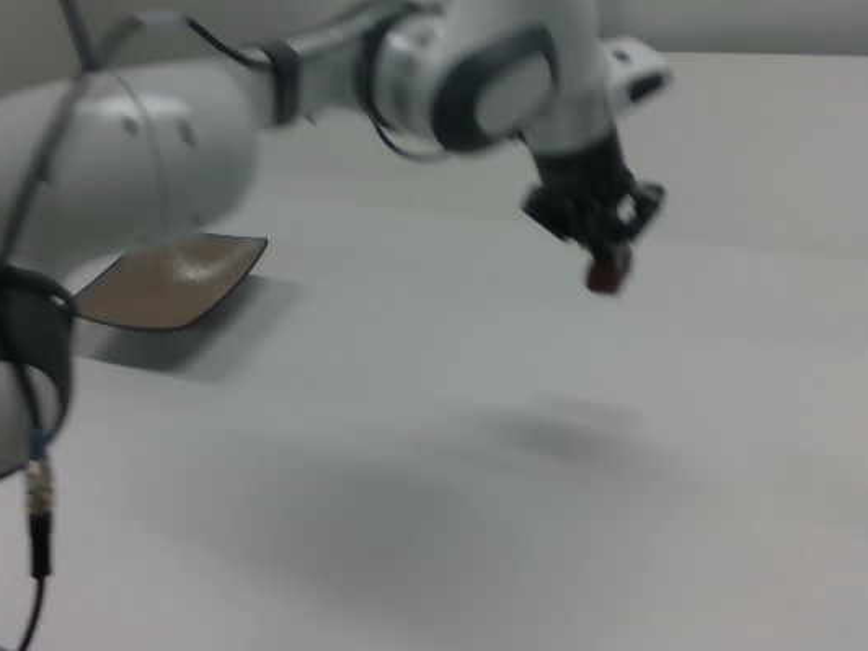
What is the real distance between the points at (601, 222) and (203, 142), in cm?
42.7
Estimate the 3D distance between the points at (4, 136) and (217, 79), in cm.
13.3
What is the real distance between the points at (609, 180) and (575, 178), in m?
0.031
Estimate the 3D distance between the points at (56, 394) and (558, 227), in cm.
52.3
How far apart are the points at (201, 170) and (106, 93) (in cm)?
6.8
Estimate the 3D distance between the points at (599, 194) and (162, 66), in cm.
41.8
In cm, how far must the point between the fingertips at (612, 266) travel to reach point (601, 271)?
1.4
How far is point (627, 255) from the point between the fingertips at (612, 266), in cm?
2.4
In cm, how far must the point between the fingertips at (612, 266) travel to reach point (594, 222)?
5.3
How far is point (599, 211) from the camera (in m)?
0.867
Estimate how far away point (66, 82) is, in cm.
57.2
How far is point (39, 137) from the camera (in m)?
0.538
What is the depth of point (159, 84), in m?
0.579
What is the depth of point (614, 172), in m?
0.833
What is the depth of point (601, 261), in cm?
92.9
